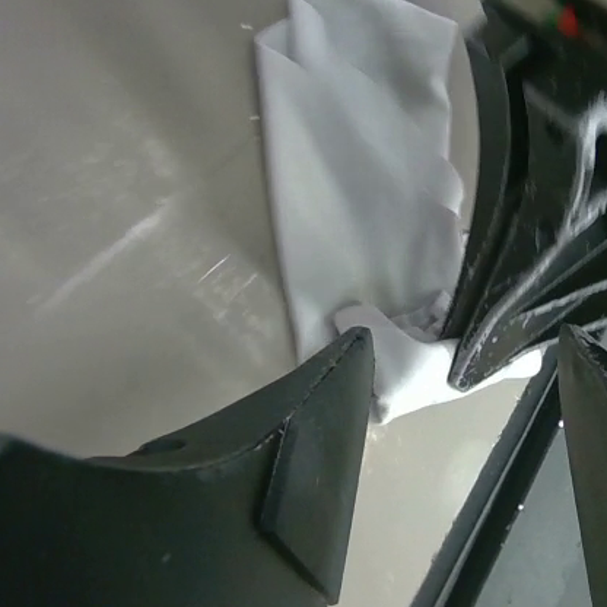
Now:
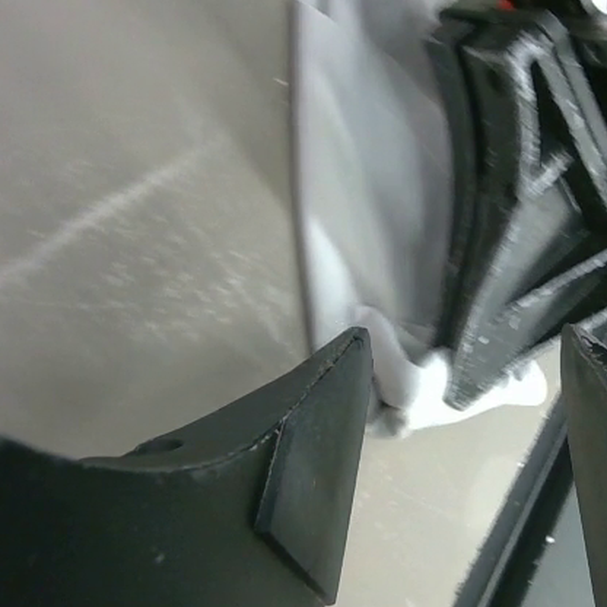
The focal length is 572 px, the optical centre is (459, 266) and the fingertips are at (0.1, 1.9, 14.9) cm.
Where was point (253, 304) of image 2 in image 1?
[231, 311]
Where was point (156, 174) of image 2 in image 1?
[135, 221]
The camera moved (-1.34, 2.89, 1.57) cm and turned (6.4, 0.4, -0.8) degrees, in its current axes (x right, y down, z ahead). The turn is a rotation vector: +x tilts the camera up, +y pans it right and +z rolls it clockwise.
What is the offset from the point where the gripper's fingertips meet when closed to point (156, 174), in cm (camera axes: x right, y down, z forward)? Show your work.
Match in image 1: (135, 221)
Lens distortion: small
Without the rotation = (135, 221) rotated by (-6.4, -0.4, 0.8) degrees = (131, 280)
Parallax in y = 280 - 174 = 106 px
Pixels from centre = 280 - 266 = 14 px
Depth = (focal length × move down - pixels from centre × move ahead) / parallax = (572 × 2.89 - 14 × 1.57) / 106 = (1653.08 - 21.98) / 106 = 1631.1 / 106 = 15.4 cm
Right of the camera = (x - centre x) × depth / focal length = (156 - 459) × 15.4 / 572 = -8.2 cm
Down from the camera = (y - centre y) × depth / focal length = (174 - 266) × 15.4 / 572 = -2.5 cm
Offset = (right, down, depth) - fingertips = (-8.2, -2.5, 15.4) - (0.1, 1.9, 14.9) = (-8.3, -4.4, 0.5) cm
If I closed now, would that point be between the fingertips? no
